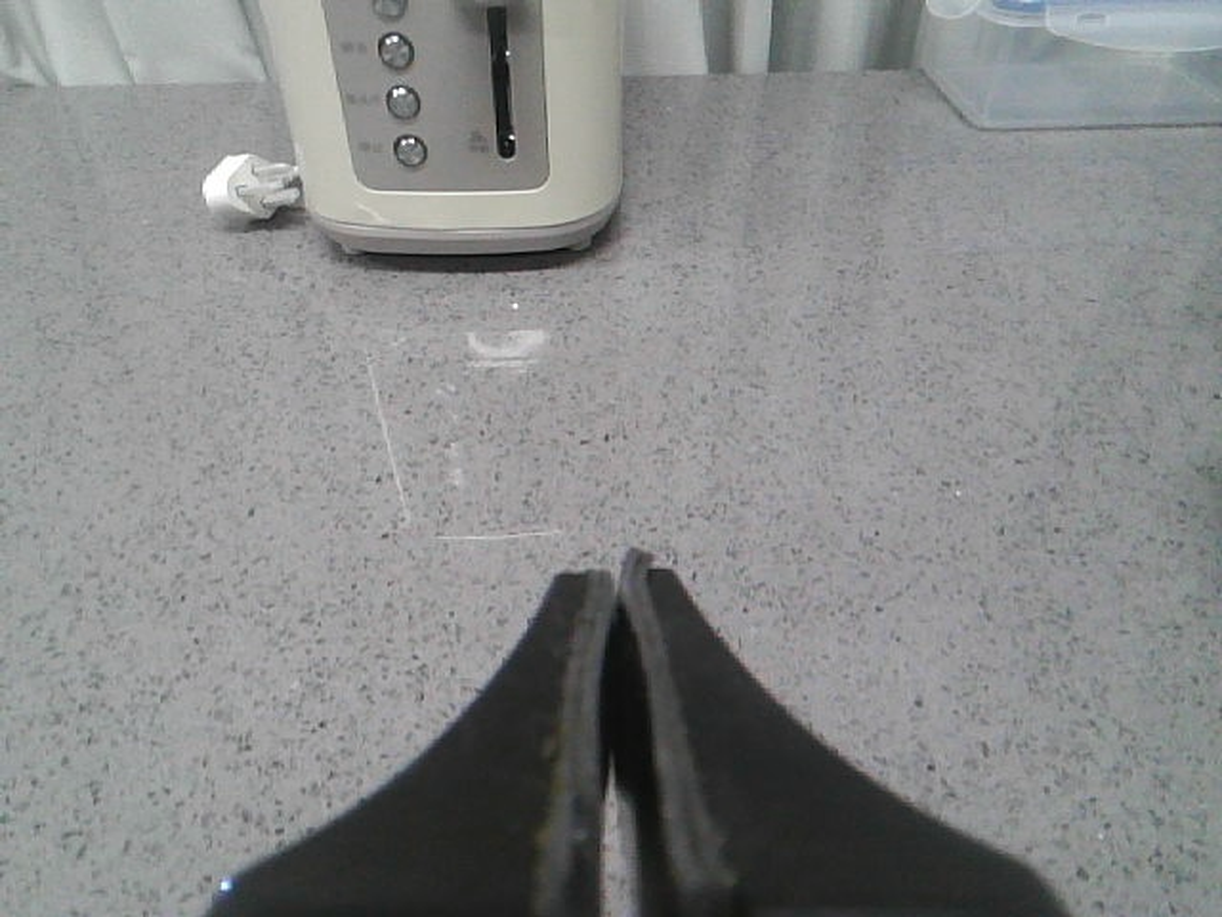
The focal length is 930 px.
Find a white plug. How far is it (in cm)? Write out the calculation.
Pixel: (249, 186)
Opposite edges: (252, 155), (252, 218)
Size in the image = 218 - 155 = 63 px
True size ≈ 3.1 cm
Distance = focal length × true size / size in the image = 930 × 3.1 / 63 = 45.8 cm
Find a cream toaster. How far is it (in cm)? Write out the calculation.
Pixel: (455, 123)
Opposite edges: (291, 127), (619, 127)
Size in the image = 619 - 291 = 328 px
True size ≈ 14.2 cm
Distance = focal length × true size / size in the image = 930 × 14.2 / 328 = 40.3 cm
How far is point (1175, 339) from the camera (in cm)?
40.4
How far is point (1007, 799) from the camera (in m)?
0.245
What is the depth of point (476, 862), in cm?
6.1
